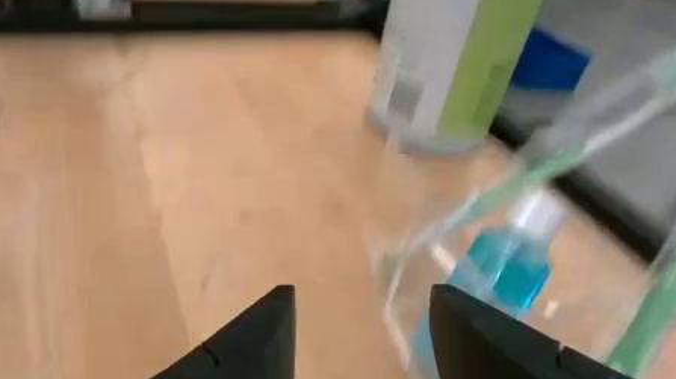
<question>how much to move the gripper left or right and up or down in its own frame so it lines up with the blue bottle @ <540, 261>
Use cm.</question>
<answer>right: 8.8 cm; down: 3.6 cm</answer>
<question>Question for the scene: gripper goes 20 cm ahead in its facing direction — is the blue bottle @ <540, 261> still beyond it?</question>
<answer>no</answer>
